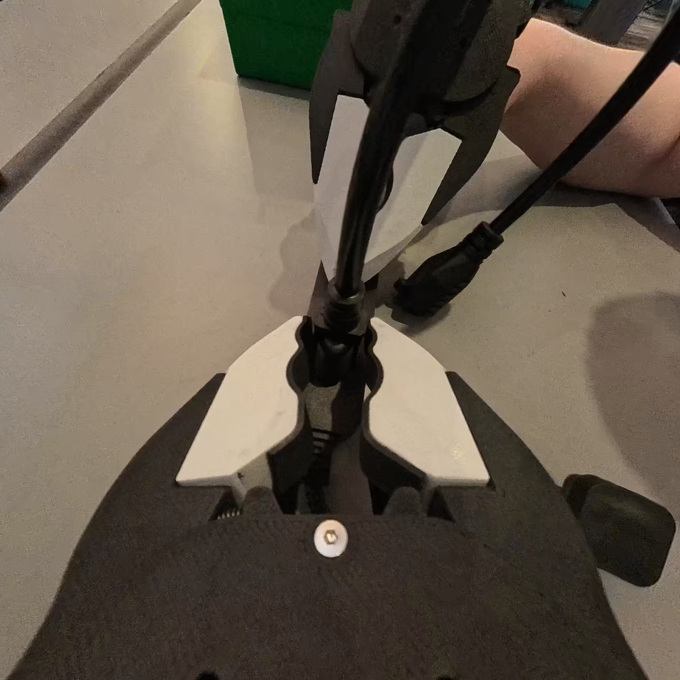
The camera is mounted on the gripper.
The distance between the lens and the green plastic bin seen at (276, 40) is 28.4cm.
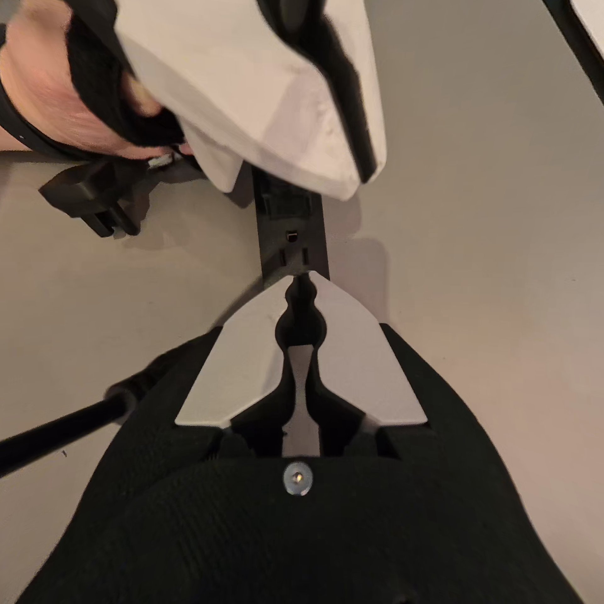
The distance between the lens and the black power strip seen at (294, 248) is 14.7cm.
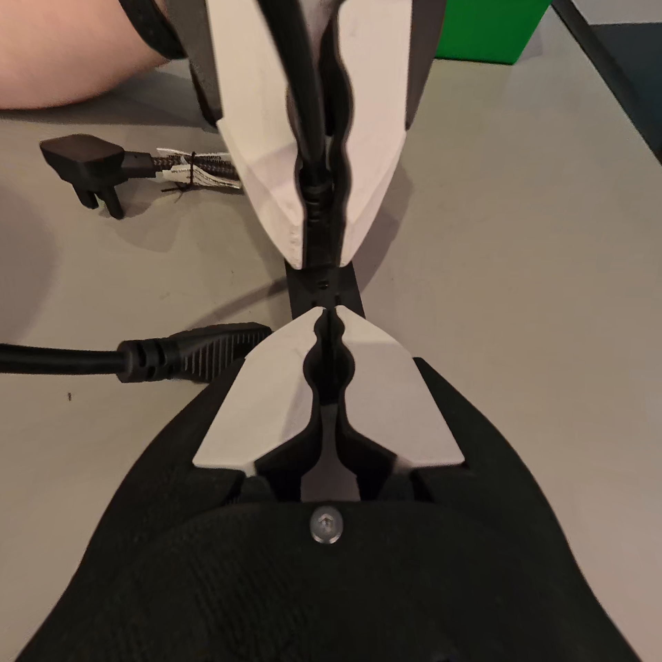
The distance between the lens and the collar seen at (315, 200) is 11.2cm.
